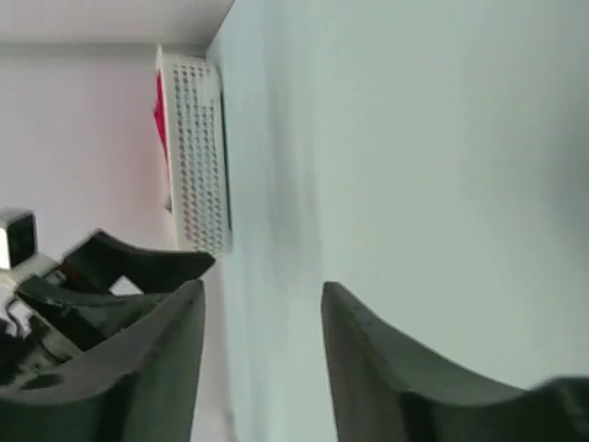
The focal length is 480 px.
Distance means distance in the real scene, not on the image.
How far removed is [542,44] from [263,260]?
0.464m

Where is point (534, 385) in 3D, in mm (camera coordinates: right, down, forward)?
(91, 62, 184)

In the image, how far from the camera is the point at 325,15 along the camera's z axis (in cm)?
34.7

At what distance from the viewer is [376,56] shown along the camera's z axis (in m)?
0.279

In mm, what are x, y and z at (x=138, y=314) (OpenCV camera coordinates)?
(-124, 73, 370)

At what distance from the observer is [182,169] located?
0.706 meters

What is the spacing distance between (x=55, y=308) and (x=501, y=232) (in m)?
0.316

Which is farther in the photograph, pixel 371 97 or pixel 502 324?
pixel 371 97

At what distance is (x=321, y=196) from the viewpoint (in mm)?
385

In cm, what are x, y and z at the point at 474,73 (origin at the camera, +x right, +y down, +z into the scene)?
(7.4, -6.1, 20.3)

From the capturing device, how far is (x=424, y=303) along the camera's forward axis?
25.3 centimetres

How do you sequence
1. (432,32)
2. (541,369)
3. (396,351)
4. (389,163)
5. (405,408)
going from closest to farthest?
(405,408), (396,351), (541,369), (432,32), (389,163)

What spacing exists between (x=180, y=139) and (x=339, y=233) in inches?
16.71

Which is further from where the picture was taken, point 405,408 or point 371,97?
point 371,97

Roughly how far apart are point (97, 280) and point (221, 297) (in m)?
0.516

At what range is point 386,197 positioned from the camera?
284 millimetres

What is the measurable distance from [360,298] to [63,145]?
2.366 ft

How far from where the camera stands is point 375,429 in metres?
0.083

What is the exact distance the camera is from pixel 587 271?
0.519 feet

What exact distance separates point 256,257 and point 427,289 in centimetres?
40.9

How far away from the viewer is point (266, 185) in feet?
1.815

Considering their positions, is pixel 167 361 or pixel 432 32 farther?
pixel 432 32

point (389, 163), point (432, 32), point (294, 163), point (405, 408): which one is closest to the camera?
point (405, 408)
